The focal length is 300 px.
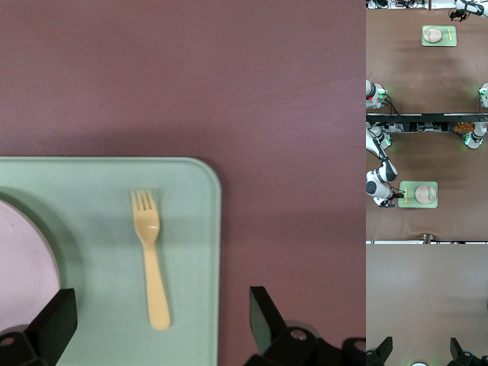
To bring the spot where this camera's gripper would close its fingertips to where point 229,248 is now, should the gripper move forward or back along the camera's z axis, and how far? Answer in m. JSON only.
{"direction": "forward", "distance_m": 0.136}

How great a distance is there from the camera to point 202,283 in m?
0.307

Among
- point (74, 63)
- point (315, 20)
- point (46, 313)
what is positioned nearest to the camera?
point (46, 313)

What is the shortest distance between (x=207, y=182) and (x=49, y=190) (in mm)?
166

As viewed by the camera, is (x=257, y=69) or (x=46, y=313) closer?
(x=46, y=313)

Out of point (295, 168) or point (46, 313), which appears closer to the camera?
point (46, 313)

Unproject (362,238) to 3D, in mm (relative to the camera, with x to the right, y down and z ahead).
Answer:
(172, 53, 280)

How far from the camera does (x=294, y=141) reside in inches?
10.74

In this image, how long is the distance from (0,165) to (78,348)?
22.6 centimetres

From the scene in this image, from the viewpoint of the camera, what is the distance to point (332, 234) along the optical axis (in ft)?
0.929

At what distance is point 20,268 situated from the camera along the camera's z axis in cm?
32.8

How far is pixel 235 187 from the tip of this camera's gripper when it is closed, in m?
0.150

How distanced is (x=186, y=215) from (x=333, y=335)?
0.645 feet

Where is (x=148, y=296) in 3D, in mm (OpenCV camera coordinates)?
(-37, 121, 314)

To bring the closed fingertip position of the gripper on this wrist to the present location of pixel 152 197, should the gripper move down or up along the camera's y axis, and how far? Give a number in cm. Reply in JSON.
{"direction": "up", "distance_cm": 4.6}

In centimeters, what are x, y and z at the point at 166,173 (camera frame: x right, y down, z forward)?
(-1.6, -0.9, 29.2)

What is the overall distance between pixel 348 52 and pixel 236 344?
30.7cm

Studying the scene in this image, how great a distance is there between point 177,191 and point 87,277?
14.1 centimetres

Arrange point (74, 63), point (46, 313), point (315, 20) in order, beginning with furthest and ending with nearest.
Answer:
point (74, 63) → point (315, 20) → point (46, 313)

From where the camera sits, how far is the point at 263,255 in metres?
0.296

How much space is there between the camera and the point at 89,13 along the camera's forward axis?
0.277 meters

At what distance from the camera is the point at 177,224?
0.300 m

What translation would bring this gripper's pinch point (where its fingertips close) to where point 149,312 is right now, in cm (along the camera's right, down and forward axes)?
(-2.5, 8.0, 15.5)

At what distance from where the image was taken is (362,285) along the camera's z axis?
11.34 inches

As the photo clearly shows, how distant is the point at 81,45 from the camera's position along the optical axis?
11.15 inches

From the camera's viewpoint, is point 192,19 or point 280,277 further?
point 280,277

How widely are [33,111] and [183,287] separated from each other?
9.43 inches
